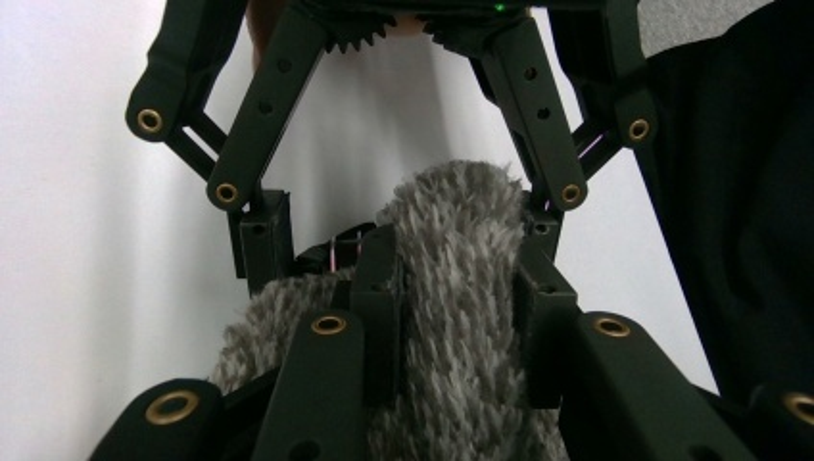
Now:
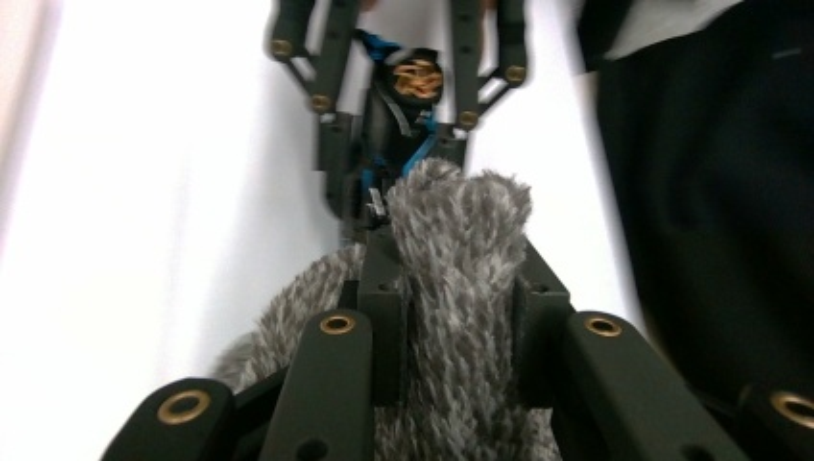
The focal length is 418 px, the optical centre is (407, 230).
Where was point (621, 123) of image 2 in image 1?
[654, 164]
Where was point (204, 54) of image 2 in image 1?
[132, 155]
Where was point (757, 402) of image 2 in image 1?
on the gripper
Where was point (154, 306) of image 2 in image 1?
out of view
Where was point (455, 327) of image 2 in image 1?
moved
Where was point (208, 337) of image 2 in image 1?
out of view
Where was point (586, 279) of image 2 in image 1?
hidden
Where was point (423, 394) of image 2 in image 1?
moved
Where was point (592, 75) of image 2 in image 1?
hidden
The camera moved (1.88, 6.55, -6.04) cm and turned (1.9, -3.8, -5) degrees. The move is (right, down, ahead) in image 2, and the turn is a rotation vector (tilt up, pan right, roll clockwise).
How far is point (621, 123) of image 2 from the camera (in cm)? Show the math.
In image 1: (654, 164)
Lens distortion: small
With the camera's turn undone = (654, 164) rotated by (-1.9, 3.8, 5) degrees = (696, 199)
Parallax in y = 199 - 123 = 76 px
Pixels from centre = 199 - 230 = -31 px
Depth = (focal length * move down - pixels from centre * move ahead) / parallax = (418 * 6.55 - (-31) * (-6.04)) / 76 = (2737.9 - 187.24) / 76 = 2550.66 / 76 = 33.6 cm
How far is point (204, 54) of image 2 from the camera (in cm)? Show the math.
In image 1: (132, 155)
Lens distortion: small
With the camera's turn undone = (132, 155) rotated by (-1.9, 3.8, 5) degrees = (178, 150)
Parallax in y = 150 - 54 = 96 px
Pixels from centre = 150 - 230 = -80 px
Depth = (focal length * move down - pixels from centre * move ahead) / parallax = (418 * 6.55 - (-80) * (-6.04)) / 96 = (2737.9 - 483.2) / 96 = 2254.7 / 96 = 23.5 cm
